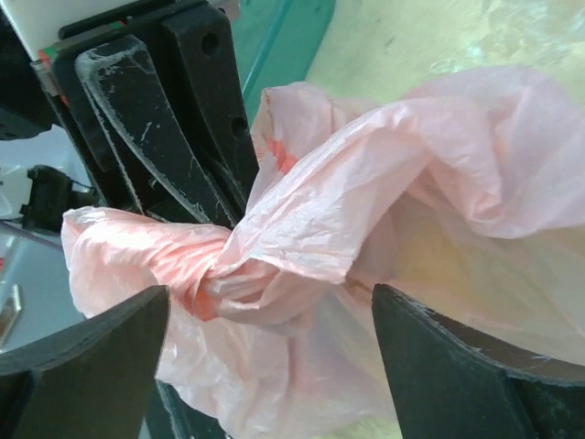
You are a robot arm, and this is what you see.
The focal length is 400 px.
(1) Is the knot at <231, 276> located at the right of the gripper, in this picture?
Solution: No
